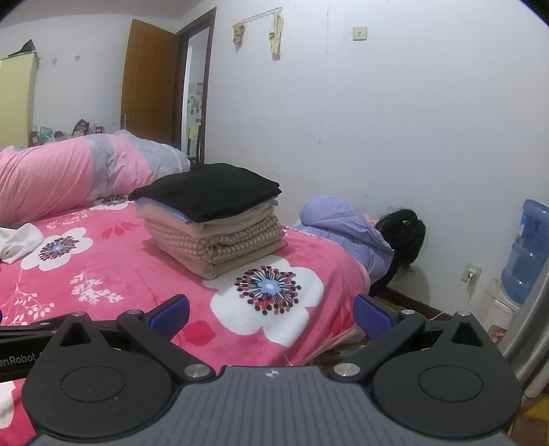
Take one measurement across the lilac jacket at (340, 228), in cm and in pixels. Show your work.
Real span ≈ 37.2 cm
Endpoints: (305, 203), (390, 264)
Span in pixels = √((390 - 305)² + (264 - 203)²) = 105 px
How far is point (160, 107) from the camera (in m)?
2.33
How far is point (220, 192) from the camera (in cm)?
46.7
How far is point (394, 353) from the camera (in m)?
0.06
